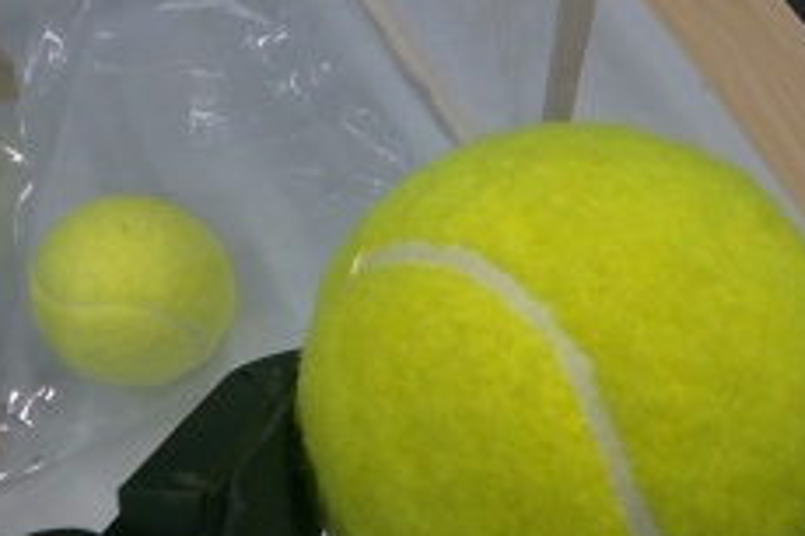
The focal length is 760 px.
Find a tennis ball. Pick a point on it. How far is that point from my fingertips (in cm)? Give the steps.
Where the fingertips would meet: at (559, 401), depth ≈ 11.2 cm
Tennis ball: at (131, 271), depth ≈ 24.1 cm
Forward = object depth − fingertip depth = 24.1 − 11.2 = 12.9 cm
Right of the fingertips ≈ -12.6 cm
Down from the fingertips ≈ -3.4 cm
Total distance = √(forward² + right² + down²) = √(12.9² + (-12.6)² + (-3.4)²) = 18.4 cm
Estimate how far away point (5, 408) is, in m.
0.282
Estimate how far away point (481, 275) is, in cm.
6.8
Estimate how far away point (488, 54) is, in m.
0.370
